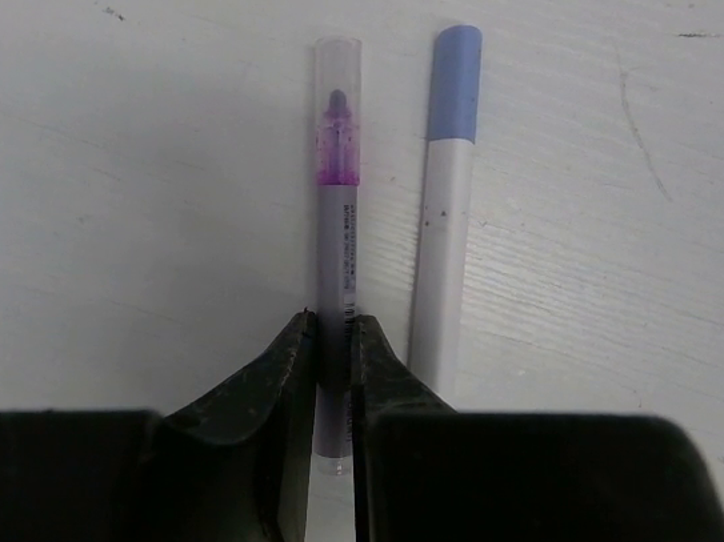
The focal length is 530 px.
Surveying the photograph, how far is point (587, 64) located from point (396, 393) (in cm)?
11.7

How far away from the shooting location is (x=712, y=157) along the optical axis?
15.4 cm

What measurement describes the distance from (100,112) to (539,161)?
12.5 centimetres

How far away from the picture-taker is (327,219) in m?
0.14

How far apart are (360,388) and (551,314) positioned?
0.277ft

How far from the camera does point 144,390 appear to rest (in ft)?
0.49

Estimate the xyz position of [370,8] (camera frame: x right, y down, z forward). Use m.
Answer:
(0.002, -0.074, 0.146)

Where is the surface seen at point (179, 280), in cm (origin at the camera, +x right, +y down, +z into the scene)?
(-5.2, 0.3, 14.8)

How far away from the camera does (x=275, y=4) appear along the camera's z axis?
14.4 centimetres

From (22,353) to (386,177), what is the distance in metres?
0.12

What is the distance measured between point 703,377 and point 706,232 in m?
0.04

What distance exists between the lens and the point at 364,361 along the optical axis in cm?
10.6

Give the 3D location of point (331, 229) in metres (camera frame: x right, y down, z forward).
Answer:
(-0.008, -0.011, 0.142)

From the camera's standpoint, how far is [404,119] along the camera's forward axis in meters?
0.15

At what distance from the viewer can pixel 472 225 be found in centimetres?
15.2

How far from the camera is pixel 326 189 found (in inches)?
5.55

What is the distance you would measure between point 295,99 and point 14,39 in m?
0.08

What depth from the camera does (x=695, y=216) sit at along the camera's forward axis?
6.09 inches
